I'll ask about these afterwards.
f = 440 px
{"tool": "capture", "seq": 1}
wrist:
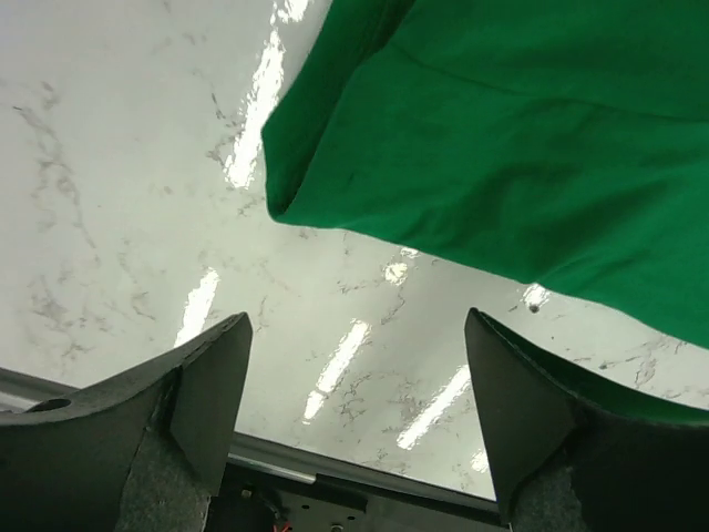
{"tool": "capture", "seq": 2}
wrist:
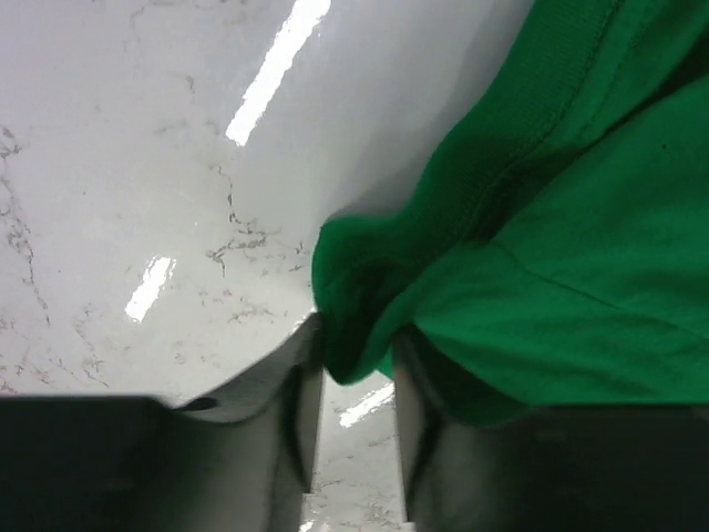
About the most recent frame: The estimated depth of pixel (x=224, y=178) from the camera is 13.3cm.
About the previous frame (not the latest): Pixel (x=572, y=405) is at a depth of 7.5cm.
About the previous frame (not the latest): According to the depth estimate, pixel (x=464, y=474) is 33.6cm from the camera.
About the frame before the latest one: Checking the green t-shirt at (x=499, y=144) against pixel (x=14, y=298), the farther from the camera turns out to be pixel (x=14, y=298).
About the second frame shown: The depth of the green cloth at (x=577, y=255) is 12.3cm.
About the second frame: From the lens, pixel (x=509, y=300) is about 13.7cm away.
